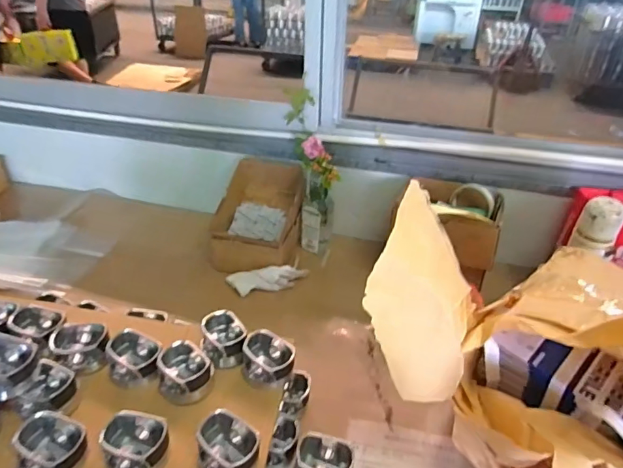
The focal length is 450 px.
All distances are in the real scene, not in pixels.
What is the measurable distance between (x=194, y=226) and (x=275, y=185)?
22.8 cm

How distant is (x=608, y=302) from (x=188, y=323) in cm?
62.6

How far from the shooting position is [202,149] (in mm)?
1052

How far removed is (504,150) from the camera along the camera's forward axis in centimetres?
86.0

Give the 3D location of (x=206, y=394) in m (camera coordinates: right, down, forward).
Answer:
(-0.148, 0.225, 0.649)

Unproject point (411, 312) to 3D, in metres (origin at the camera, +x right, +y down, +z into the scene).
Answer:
(0.110, 0.086, 0.503)

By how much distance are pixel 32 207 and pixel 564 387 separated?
3.973 ft

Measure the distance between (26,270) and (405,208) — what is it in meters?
0.775

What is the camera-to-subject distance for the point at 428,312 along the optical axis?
50.2 cm

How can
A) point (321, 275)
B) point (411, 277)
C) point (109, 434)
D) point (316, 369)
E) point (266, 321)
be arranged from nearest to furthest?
1. point (411, 277)
2. point (109, 434)
3. point (316, 369)
4. point (266, 321)
5. point (321, 275)

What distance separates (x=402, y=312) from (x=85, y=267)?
2.350 feet

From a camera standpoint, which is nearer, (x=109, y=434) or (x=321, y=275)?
(x=109, y=434)

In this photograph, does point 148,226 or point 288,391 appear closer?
point 288,391

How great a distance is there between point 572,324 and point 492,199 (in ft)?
1.177

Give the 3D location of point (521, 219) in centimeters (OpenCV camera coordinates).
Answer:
(45.9, -3.2, 98.3)

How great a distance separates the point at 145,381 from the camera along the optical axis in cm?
66.6

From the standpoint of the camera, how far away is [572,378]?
0.615 meters

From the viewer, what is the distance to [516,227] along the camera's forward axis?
3.251 feet

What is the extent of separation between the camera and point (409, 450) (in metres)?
0.657

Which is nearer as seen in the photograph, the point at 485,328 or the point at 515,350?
the point at 485,328

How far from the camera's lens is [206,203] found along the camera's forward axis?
1.091 metres

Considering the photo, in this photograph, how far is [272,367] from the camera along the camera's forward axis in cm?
64.8

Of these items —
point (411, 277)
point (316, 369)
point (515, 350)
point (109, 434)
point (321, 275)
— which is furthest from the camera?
point (321, 275)
